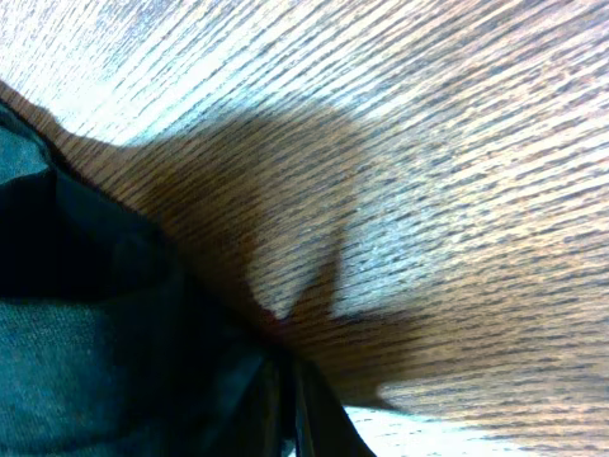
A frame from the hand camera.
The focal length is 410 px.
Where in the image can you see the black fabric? (20, 331)
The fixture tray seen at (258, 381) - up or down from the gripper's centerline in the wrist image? not found
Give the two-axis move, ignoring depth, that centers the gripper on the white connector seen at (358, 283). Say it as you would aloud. not in the image
